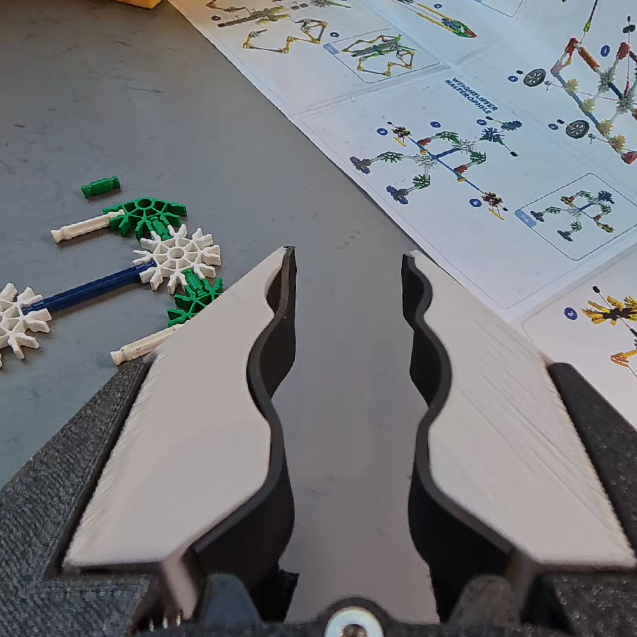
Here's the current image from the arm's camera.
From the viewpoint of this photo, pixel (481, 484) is 2.8 in away.
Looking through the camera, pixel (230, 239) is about 10.1 in away.
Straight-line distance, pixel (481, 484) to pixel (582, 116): 13.6 in.
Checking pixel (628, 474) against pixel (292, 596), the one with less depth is pixel (628, 474).
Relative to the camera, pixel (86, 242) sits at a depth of 9.7 in.
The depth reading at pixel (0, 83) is 12.4 in.
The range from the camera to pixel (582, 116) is 13.2 in.
